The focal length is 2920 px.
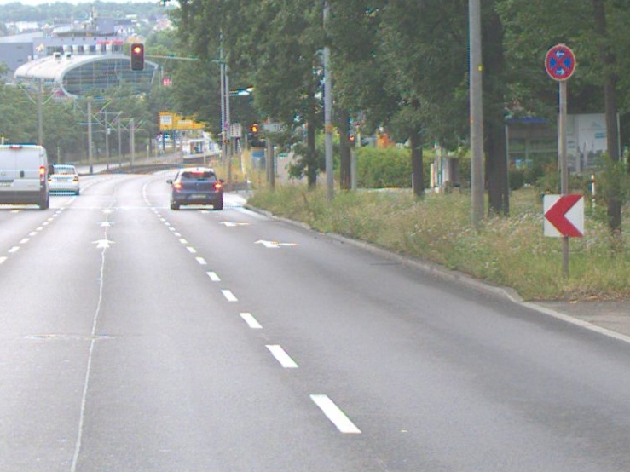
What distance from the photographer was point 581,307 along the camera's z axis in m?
32.5

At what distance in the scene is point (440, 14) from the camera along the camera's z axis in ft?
155

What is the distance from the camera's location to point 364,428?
17959 millimetres

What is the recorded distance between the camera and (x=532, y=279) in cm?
3579

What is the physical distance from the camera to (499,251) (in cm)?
3998

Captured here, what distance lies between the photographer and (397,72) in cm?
5824

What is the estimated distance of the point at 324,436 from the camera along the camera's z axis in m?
17.2

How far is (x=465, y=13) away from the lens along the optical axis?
4784 centimetres

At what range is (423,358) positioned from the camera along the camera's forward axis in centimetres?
2479
